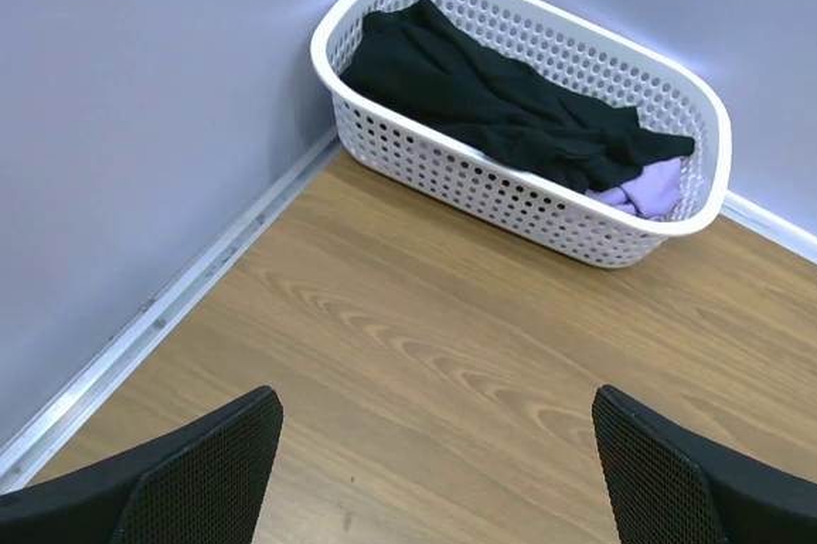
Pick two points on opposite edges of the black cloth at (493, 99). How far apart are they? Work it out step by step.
Actual size: about 26.7 cm
Opposite edges: (364, 31), (638, 175)
Size in pixels = sqrt((638 - 364)^2 + (175 - 31)^2) = 310 px
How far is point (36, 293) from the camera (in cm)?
33.0
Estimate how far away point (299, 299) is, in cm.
41.2
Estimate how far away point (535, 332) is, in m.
0.445
